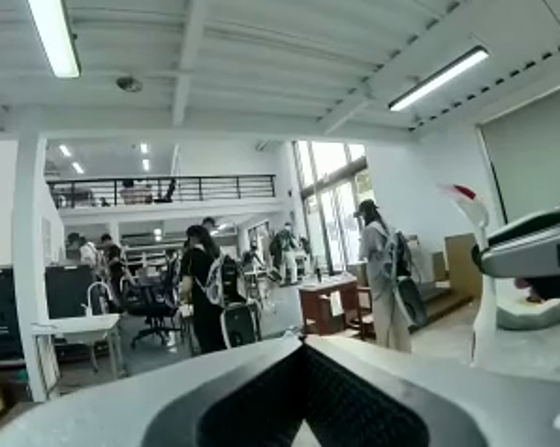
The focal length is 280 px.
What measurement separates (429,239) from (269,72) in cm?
375.4

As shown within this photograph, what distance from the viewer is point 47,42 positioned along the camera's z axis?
1.25 meters

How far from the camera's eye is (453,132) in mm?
3840

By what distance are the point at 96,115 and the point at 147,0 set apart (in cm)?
154.1

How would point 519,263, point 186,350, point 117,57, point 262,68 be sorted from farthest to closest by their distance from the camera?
1. point 186,350
2. point 262,68
3. point 117,57
4. point 519,263

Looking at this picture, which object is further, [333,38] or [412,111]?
[412,111]

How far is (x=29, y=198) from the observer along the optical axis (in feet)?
7.21

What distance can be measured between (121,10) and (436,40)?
2.52 m

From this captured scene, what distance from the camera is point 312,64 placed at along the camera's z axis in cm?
244.6

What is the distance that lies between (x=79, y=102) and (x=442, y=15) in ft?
11.35

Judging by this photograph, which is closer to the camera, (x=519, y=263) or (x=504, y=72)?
(x=519, y=263)

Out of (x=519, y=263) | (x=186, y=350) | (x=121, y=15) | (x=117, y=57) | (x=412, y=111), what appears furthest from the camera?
(x=412, y=111)

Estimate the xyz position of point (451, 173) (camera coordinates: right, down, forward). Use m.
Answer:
(2.704, -0.760, 3.994)

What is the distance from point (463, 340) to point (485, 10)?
3049 millimetres

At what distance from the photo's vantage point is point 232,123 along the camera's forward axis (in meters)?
3.15

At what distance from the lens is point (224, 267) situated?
2.37m

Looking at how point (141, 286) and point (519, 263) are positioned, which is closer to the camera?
point (519, 263)

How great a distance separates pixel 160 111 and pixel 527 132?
472.2cm

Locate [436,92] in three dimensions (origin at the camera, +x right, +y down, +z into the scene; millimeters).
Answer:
(2066, -1711, 3212)

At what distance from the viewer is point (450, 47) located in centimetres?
224.3

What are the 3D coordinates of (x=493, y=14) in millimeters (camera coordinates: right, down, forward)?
(1867, -1823, 1734)

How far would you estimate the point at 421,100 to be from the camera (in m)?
3.39

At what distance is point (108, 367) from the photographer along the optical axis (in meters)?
2.47
